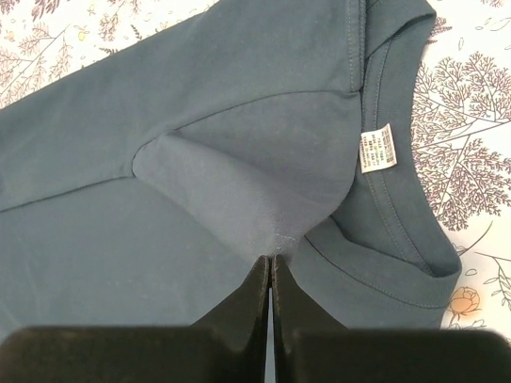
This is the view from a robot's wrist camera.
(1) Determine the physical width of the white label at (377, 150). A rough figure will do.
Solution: About 2 centimeters
